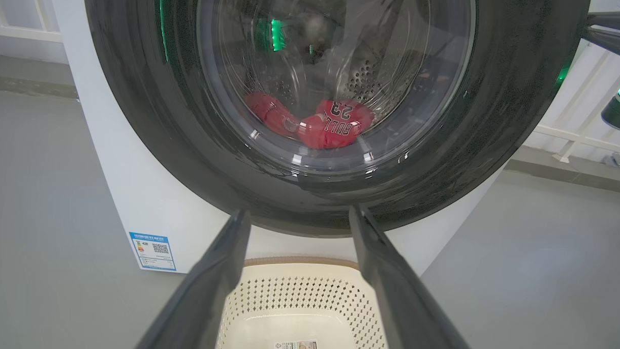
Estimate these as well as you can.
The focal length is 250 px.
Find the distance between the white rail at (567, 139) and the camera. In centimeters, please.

114.0

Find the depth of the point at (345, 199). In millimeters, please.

336

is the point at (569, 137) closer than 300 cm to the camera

Yes.

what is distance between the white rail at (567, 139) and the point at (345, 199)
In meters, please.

1.450

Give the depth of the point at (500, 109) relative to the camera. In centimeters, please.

26.5

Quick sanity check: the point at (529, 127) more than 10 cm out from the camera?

Yes.

